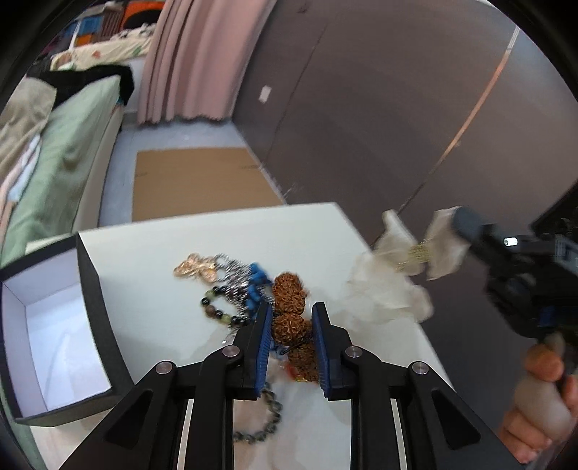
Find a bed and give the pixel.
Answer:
[55,152]

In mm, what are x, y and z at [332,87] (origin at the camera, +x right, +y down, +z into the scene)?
(158, -625, 670)

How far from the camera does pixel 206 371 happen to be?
0.217 feet

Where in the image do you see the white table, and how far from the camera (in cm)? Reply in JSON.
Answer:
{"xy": [151, 300], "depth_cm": 15.9}

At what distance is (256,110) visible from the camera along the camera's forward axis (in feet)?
3.698

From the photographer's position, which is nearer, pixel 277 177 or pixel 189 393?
pixel 189 393

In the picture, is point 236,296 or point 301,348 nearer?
point 301,348

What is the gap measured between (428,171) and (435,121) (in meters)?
0.146

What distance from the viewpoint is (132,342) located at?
13.1 centimetres

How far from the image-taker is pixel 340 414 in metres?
0.152

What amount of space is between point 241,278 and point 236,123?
1.546 meters

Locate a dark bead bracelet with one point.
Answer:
(219, 313)

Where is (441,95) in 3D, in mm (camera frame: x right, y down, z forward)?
(401, -414, 375)

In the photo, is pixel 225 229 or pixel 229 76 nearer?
pixel 225 229

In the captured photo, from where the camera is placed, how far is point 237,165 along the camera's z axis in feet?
3.627

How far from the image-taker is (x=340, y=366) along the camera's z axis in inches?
2.86

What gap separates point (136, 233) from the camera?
0.616ft

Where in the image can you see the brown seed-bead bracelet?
(289,292)

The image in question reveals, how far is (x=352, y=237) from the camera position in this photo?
11.86 inches

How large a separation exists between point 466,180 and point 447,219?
0.479m

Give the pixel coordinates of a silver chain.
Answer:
(231, 269)

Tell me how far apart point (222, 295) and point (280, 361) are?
77mm

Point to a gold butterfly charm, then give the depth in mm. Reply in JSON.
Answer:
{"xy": [194, 266], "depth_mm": 191}
